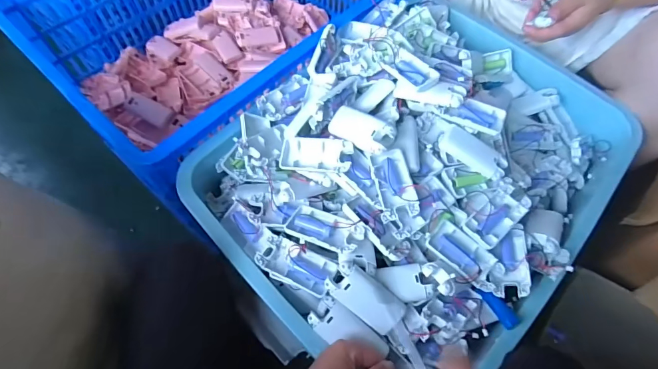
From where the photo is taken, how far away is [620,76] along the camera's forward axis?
24.94 inches

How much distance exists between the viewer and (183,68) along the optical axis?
83.8 centimetres

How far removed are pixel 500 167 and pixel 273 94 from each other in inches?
13.24

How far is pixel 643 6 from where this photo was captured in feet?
1.947

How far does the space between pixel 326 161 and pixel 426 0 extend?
419 mm

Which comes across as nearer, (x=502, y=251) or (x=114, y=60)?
(x=502, y=251)

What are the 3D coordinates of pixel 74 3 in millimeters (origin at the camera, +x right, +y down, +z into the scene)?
(-501, -356, 767)

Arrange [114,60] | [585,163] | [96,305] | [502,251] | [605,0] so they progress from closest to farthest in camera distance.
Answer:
[96,305]
[502,251]
[605,0]
[585,163]
[114,60]

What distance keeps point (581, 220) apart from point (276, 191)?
41.8 cm

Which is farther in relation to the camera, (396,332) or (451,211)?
(451,211)

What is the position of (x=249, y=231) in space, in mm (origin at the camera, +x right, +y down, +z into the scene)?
(-104, 62, 505)

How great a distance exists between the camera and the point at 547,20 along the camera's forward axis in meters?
0.558

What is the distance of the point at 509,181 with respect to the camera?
1.683ft

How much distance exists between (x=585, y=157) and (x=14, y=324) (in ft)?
2.555

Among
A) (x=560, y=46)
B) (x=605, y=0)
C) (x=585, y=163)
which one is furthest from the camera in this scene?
(x=560, y=46)

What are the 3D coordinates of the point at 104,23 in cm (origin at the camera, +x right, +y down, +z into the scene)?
(-46.1, -33.0, 79.9)

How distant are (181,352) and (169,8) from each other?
75.8 cm

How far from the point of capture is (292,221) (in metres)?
0.476

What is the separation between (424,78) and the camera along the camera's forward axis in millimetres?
510

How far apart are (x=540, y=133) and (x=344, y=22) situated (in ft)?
1.260

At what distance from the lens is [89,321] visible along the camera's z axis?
1.286 ft

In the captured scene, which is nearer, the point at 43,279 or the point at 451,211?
the point at 43,279

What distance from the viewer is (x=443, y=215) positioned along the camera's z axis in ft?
1.591
